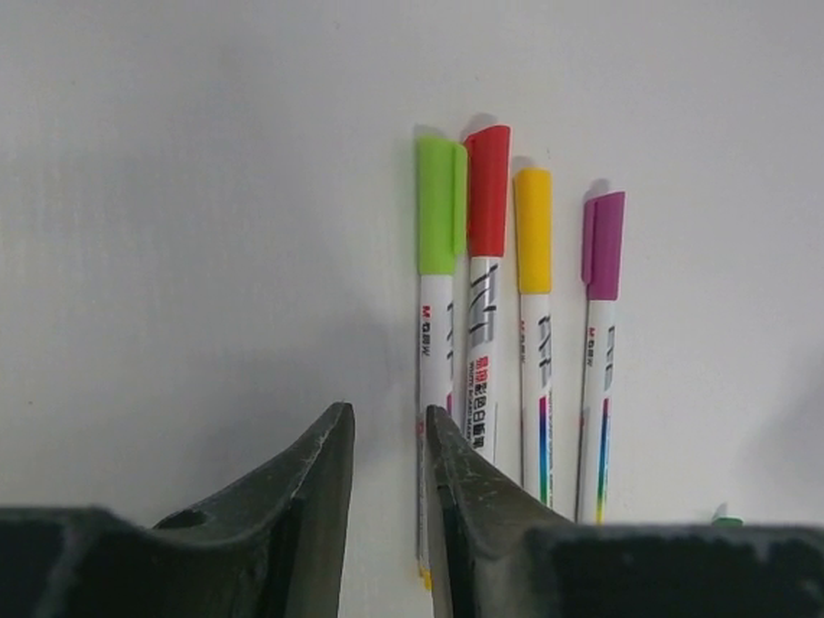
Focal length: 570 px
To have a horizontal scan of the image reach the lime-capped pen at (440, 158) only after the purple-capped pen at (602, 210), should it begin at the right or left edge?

Right.

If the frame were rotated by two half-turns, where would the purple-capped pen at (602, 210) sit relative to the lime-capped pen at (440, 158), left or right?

Right.

